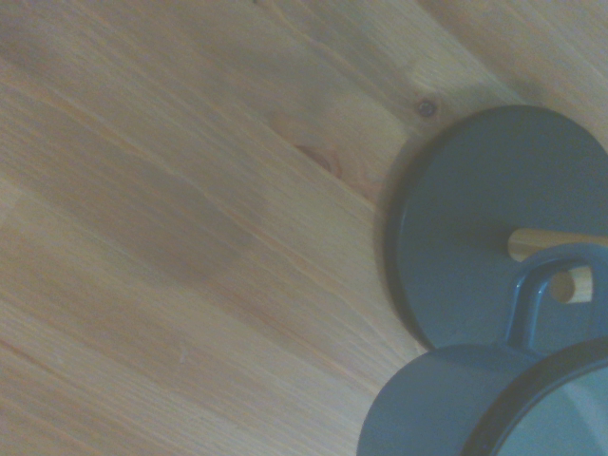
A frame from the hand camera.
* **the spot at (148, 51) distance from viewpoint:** 28 cm.
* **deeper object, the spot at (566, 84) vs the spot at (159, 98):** The spot at (566, 84).
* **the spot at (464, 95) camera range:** 33 cm.
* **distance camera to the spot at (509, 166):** 33 cm.
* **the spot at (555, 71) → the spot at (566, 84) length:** 1 cm.
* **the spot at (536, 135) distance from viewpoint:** 34 cm.
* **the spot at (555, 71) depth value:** 35 cm.
